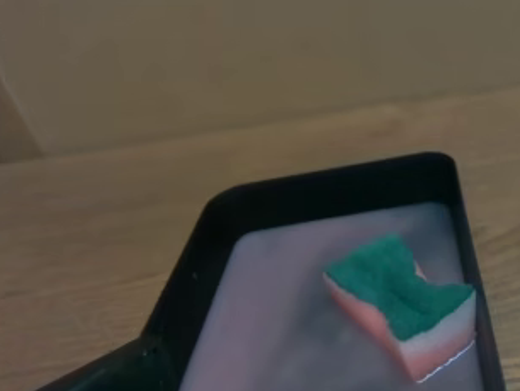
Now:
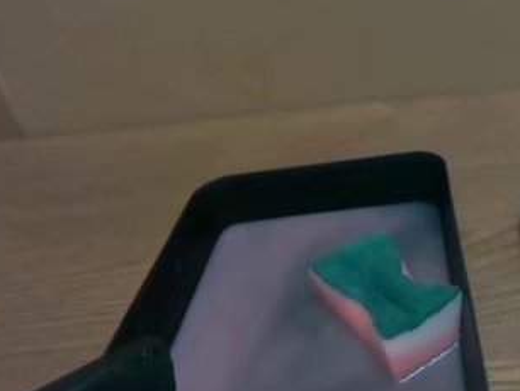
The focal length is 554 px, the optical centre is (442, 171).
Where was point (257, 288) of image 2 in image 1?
[273, 295]
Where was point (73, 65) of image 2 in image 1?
[86, 83]
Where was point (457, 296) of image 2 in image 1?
[472, 295]
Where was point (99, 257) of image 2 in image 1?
[118, 271]
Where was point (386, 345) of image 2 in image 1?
[402, 347]
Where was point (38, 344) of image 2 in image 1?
[61, 358]
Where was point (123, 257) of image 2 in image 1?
[141, 270]
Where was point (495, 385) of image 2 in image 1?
[512, 382]
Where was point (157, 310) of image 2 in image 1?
[175, 320]
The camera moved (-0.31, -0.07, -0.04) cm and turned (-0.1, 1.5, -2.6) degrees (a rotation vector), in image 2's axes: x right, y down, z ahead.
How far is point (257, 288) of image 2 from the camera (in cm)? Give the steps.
Same point in image 1: (273, 295)
Lens distortion: small
Without the rotation = (273, 295) rotated by (0.1, -1.5, 2.6) degrees = (252, 287)
Disparity in x = 252 - 257 = -5 px, too small to triangulate
Depth ≈ 36.3 cm
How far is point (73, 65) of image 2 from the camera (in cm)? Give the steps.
Same point in image 1: (86, 83)
Lens distortion: small
Without the rotation = (86, 83) rotated by (0.1, -1.5, 2.6) degrees = (70, 64)
Disparity in x = 70 - 73 = -3 px, too small to triangulate
Depth ≈ 58.8 cm
